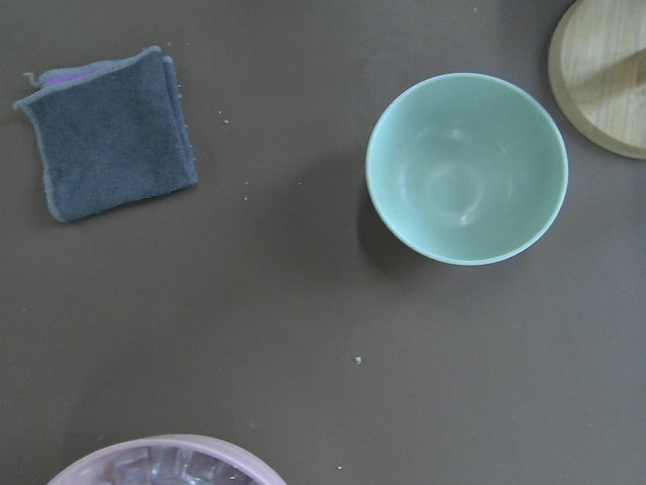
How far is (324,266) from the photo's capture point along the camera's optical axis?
14.71 inches

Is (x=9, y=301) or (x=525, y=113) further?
(x=9, y=301)

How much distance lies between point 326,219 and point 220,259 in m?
0.092

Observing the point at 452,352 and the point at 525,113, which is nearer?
the point at 525,113

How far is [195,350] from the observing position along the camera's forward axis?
14.76 inches

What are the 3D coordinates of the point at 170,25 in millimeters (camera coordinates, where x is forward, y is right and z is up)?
(403, -133, 186)

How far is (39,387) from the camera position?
15.00 inches

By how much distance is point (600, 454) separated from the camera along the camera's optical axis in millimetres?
343

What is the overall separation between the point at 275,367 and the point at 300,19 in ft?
0.948

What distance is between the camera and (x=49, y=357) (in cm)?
38.3

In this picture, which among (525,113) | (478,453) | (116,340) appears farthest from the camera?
(116,340)

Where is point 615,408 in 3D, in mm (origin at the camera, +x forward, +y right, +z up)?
(345, 216, -125)

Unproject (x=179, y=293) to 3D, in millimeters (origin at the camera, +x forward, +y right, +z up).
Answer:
(380, -118, -43)

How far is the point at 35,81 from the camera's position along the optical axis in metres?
0.408

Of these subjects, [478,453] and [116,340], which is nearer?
[478,453]

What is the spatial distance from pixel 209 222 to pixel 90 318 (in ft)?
0.413

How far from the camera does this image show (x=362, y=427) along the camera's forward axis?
35.8cm

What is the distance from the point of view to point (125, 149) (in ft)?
1.269

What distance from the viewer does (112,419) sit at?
37.4 centimetres

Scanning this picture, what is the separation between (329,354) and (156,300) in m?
0.147

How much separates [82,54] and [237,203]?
19.4 centimetres

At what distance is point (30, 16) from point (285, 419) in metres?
0.414

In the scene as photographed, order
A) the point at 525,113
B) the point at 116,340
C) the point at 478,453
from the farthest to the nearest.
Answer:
1. the point at 116,340
2. the point at 478,453
3. the point at 525,113
